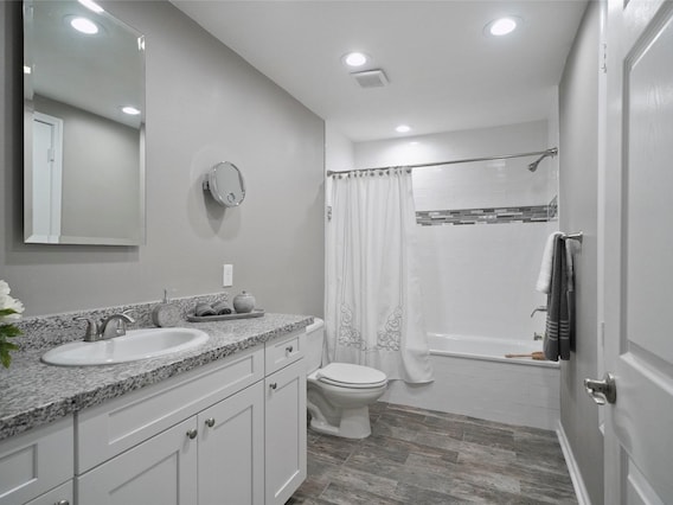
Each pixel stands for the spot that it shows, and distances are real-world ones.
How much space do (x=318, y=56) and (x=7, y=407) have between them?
7.22ft

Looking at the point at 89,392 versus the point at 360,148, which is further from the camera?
the point at 360,148

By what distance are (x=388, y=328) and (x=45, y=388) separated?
256 cm

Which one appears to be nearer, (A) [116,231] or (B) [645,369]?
(B) [645,369]

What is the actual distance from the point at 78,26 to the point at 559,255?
8.18 ft

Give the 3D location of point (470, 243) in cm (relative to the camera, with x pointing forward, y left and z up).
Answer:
(366, -133, 9)

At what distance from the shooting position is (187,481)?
3.81 ft

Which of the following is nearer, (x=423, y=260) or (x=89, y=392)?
(x=89, y=392)

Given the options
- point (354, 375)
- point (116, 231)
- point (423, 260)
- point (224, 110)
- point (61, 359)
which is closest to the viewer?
point (61, 359)

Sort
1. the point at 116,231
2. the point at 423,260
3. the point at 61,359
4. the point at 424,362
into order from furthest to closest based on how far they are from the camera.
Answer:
1. the point at 423,260
2. the point at 424,362
3. the point at 116,231
4. the point at 61,359

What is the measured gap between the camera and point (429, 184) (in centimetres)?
385

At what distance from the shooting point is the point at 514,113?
3.19 meters

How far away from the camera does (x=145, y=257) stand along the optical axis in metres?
1.65

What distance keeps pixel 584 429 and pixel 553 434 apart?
3.07 ft

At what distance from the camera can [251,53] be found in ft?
7.31

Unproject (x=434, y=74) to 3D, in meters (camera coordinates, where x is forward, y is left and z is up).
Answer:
(2.47, -0.65, 1.19)

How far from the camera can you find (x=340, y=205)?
3.35 meters

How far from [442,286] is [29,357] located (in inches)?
132

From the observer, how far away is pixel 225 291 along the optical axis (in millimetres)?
2119

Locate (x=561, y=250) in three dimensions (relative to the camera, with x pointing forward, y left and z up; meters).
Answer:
(2.09, -1.26, 0.01)

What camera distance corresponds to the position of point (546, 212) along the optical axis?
338cm

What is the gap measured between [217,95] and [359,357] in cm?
230

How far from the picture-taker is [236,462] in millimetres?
1376
